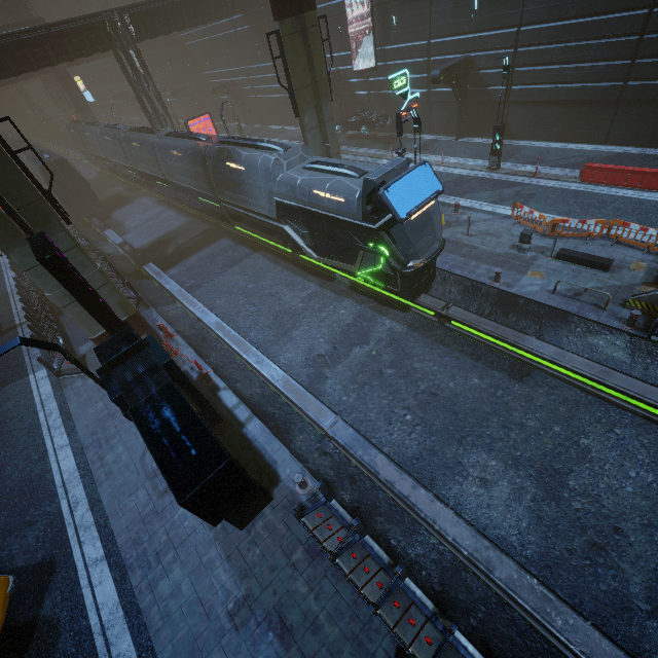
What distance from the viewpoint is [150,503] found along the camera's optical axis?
9859 millimetres

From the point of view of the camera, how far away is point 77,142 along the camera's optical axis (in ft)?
149

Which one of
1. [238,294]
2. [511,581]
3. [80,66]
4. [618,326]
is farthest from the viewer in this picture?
[80,66]

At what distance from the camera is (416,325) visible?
14.1 metres

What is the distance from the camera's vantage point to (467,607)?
7.39m

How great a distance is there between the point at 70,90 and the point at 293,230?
5405 centimetres

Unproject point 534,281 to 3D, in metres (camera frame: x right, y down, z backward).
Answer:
(8.09, -1.89, -12.98)

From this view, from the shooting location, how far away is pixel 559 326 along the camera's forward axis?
467 inches

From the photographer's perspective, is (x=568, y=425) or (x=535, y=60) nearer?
(x=568, y=425)

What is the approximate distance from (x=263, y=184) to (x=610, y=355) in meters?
16.5

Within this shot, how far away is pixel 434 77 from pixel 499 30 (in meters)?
4.43

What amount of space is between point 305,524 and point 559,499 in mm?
6744

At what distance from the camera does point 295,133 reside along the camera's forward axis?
35.7 m

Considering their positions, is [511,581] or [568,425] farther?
[568,425]

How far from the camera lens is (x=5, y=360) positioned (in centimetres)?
1673

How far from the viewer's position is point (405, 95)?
14.7 m

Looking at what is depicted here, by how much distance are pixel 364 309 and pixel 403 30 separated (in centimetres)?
2239

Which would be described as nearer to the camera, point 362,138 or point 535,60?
point 535,60

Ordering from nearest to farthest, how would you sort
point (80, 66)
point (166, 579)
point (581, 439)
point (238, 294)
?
point (166, 579), point (581, 439), point (238, 294), point (80, 66)

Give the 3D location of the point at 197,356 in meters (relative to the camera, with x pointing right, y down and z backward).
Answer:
(-5.57, 1.16, -13.97)

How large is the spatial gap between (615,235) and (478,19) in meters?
16.9

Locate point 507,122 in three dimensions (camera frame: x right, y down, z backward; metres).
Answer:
(12.17, -14.07, -22.45)

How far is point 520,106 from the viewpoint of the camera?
21.4 m
